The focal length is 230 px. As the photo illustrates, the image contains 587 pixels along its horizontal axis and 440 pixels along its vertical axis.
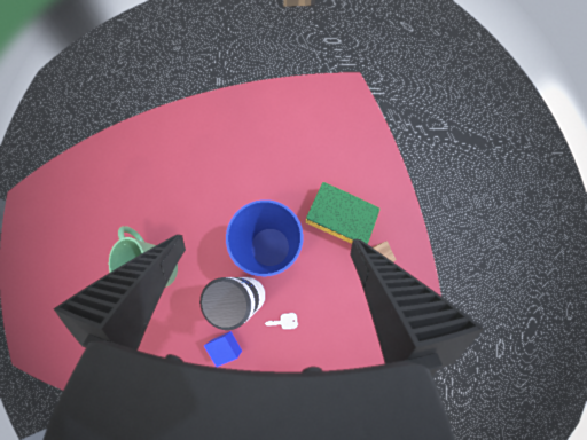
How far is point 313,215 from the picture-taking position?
1.090ft

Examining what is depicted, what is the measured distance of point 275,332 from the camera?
31.6 centimetres

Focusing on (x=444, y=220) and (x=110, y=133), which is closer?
(x=110, y=133)

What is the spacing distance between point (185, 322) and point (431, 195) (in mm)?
1287

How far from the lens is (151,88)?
1304mm

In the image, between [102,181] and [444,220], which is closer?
[102,181]

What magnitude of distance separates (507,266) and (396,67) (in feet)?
5.508

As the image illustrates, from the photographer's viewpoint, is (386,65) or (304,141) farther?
(386,65)

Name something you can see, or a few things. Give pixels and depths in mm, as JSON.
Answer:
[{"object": "block", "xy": [222, 348], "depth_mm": 274}, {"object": "cup", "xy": [264, 237], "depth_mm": 348}, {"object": "sponge", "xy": [342, 214], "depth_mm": 333}, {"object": "key", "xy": [286, 321], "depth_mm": 318}, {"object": "can", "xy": [231, 301], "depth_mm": 201}]

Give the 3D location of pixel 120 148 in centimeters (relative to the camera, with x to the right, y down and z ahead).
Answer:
(-38.8, -16.1, 39.3)

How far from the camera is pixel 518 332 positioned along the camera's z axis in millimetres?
899

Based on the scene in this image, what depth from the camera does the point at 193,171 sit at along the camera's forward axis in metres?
0.379

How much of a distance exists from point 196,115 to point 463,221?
1402 millimetres

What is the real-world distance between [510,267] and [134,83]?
316.5 cm

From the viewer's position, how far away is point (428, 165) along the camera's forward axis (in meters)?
1.169

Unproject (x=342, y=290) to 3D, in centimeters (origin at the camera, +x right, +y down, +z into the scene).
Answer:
(7.5, 10.8, 33.4)

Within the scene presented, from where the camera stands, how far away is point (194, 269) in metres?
0.336

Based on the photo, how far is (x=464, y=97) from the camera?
1367 mm
